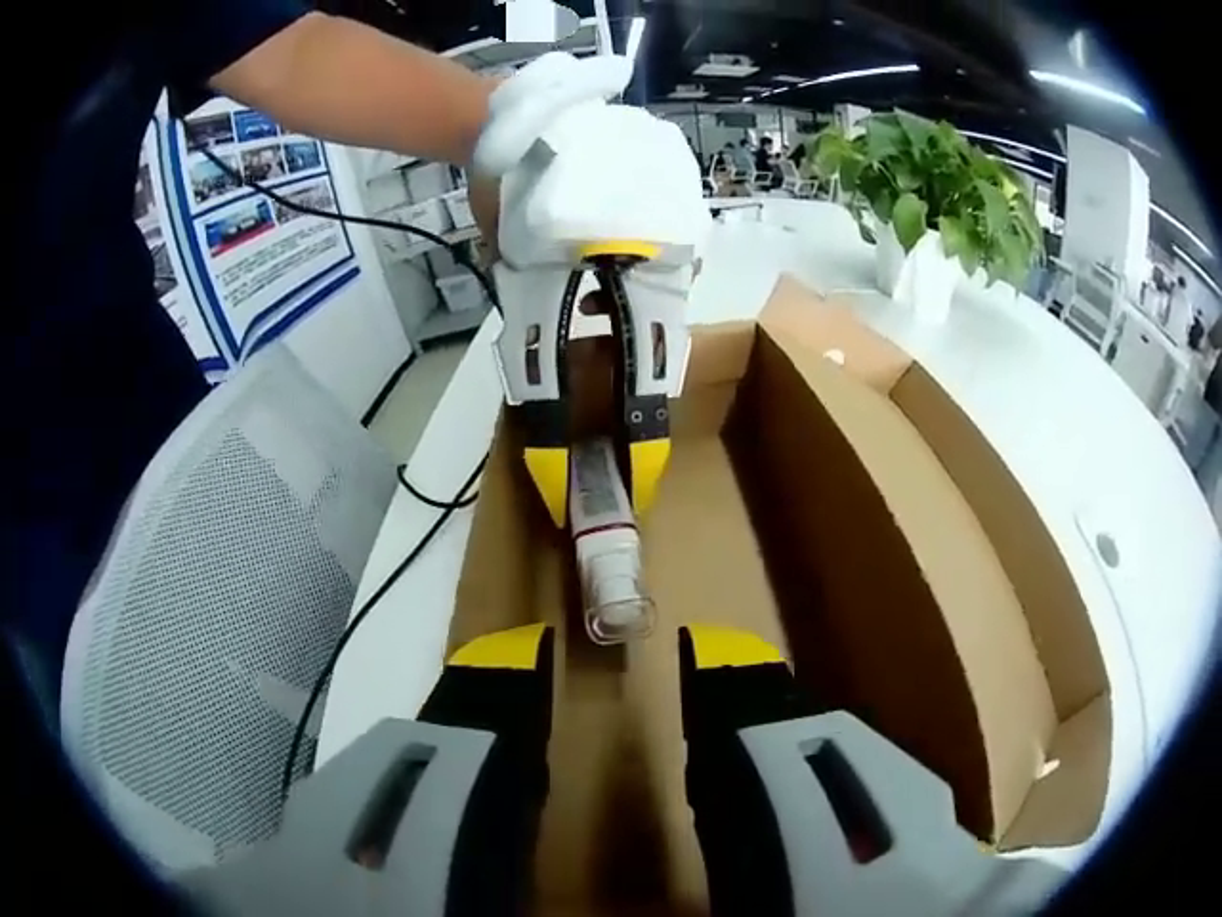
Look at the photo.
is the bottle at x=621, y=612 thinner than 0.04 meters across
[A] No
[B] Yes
B

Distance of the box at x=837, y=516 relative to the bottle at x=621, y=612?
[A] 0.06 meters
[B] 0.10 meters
B

